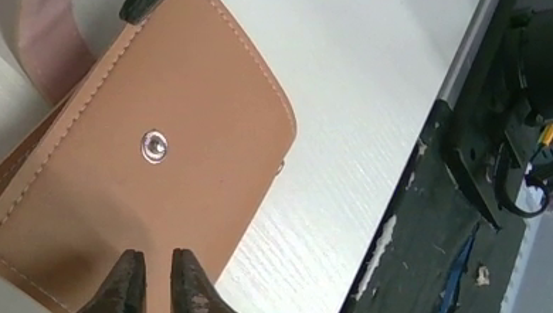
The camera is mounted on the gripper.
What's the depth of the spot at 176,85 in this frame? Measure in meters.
0.174 m
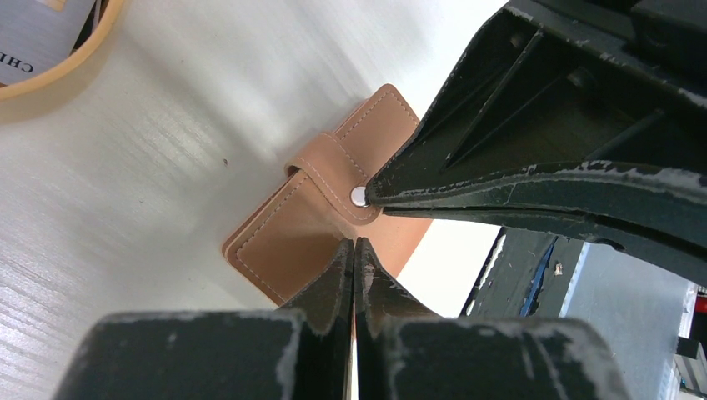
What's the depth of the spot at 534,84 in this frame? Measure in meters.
0.103 m
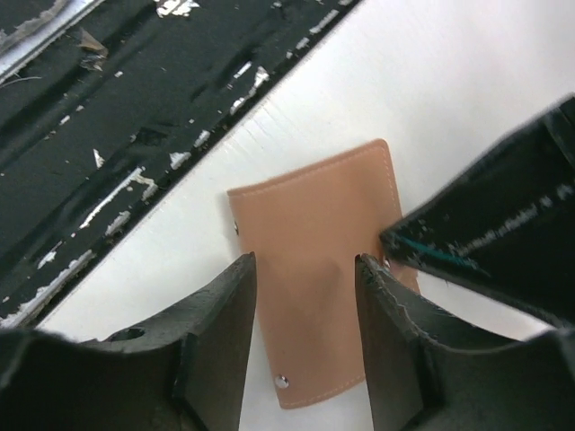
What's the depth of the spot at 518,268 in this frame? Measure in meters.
0.120 m
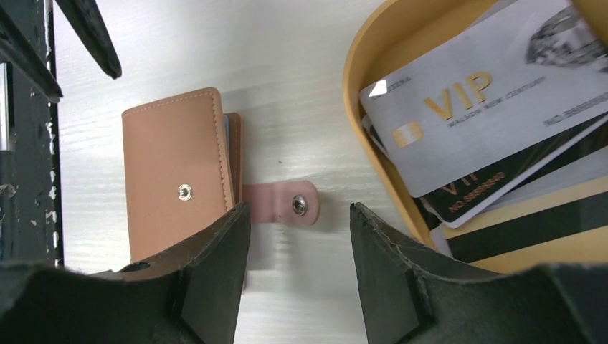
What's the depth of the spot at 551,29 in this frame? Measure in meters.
0.119 m
